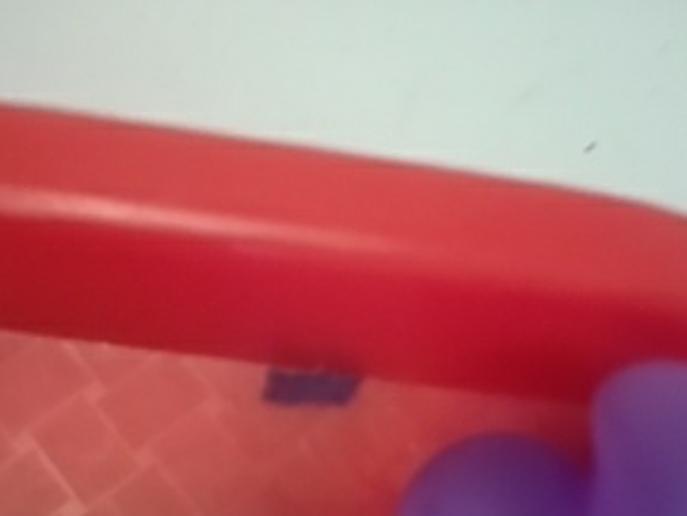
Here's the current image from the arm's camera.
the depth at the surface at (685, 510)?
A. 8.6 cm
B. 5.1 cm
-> B
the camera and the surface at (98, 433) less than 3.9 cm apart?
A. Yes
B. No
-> B
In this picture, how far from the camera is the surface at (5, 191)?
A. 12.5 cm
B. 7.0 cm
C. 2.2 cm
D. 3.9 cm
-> B
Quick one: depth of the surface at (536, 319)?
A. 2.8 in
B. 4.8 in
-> A
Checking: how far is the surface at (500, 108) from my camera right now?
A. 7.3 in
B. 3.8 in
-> B
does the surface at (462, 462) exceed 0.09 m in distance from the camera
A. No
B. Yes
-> A
